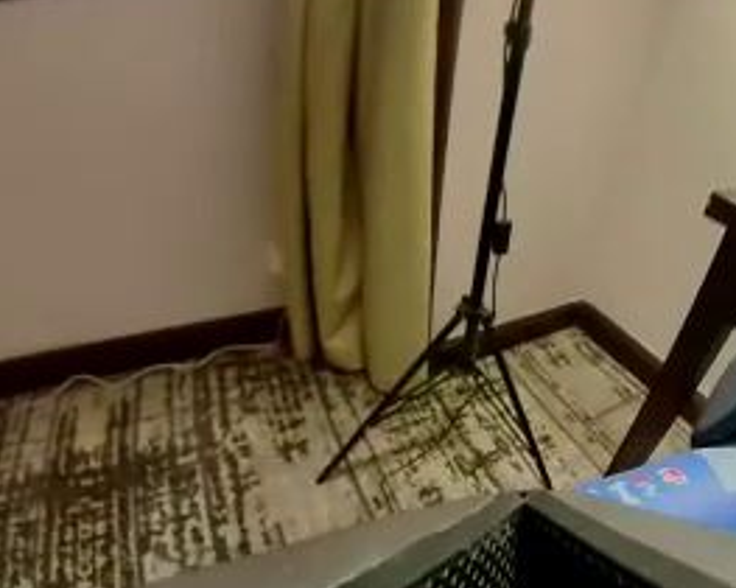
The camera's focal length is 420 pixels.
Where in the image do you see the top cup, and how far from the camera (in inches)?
can't see any top cup
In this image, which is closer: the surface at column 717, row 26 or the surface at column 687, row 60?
the surface at column 717, row 26
